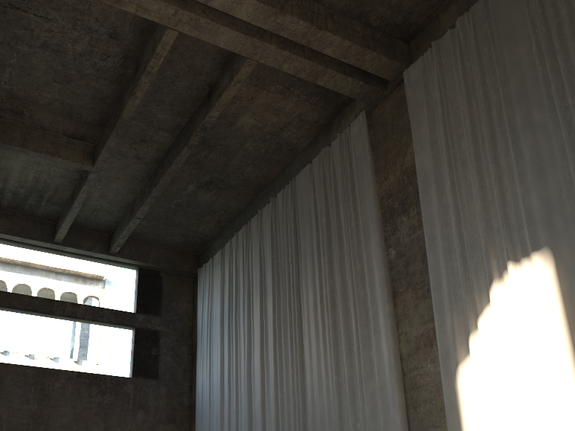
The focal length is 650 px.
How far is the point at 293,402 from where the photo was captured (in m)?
12.1

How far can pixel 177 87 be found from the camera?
41.5 feet

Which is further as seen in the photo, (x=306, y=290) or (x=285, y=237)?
(x=285, y=237)

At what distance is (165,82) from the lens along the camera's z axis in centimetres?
1252

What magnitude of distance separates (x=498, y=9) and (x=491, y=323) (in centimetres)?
455

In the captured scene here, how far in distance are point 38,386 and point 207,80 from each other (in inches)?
325

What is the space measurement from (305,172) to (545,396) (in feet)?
24.7

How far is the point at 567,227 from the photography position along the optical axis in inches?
306

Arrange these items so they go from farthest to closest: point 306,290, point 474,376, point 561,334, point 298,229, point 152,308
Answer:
point 152,308 > point 298,229 > point 306,290 > point 474,376 > point 561,334

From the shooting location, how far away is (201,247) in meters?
18.3

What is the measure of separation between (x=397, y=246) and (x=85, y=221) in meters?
9.25

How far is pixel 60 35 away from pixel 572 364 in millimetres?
9440

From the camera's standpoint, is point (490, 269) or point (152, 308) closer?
point (490, 269)

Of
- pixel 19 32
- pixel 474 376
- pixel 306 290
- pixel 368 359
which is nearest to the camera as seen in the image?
pixel 474 376

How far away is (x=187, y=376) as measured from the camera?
673 inches

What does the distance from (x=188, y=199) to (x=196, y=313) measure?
3570 millimetres

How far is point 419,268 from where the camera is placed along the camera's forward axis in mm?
10136

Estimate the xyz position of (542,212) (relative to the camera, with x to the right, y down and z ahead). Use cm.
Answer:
(313, -2, 812)

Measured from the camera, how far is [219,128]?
13.8m

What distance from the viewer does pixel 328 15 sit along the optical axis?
1109 cm

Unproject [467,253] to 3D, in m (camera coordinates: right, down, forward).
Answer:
(2.48, 0.53, 9.04)

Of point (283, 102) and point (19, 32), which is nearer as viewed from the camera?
point (19, 32)

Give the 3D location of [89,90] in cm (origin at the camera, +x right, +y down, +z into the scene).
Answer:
(-373, -233, 1263)
